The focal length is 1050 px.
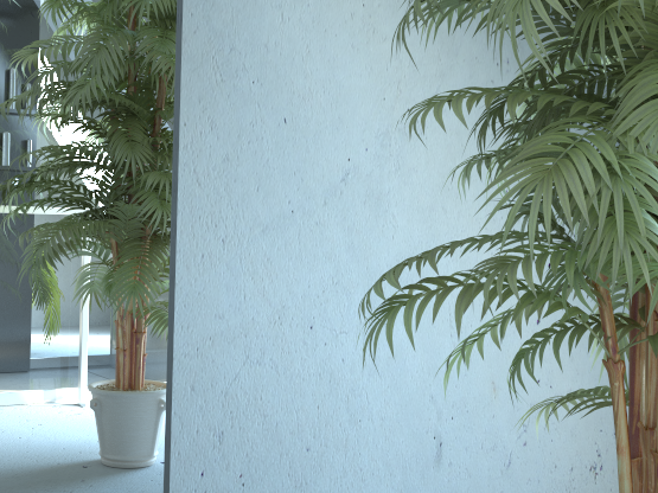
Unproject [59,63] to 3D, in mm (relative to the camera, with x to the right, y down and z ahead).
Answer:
(-590, -402, 2265)

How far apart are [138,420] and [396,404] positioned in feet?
2.42

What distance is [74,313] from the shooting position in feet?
7.57

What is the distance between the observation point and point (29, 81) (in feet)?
7.30

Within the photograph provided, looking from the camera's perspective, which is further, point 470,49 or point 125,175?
point 470,49

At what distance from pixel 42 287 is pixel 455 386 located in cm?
121

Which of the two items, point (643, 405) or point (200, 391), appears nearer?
point (643, 405)

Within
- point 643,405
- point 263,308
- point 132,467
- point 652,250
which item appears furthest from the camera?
point 263,308

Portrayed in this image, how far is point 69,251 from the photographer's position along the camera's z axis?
2292mm

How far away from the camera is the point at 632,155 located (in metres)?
1.43

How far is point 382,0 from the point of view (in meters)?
2.74

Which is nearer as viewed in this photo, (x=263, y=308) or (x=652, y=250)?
(x=652, y=250)

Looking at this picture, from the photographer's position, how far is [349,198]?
2.70 metres

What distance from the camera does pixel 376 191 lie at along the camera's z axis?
275 cm

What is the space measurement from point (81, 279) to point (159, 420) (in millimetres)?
386

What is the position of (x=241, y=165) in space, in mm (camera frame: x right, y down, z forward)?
(-211, -195, 2515)

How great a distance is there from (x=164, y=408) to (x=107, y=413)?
0.14m

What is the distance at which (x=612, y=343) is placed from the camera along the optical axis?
1757 millimetres

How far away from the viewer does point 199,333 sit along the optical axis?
2467mm

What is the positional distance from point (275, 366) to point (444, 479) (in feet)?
2.11

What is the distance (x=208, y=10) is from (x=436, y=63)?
702 millimetres

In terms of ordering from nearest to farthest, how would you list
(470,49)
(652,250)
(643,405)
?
(652,250), (643,405), (470,49)

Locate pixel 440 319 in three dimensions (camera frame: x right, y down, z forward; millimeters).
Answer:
(300, 197, 2884)
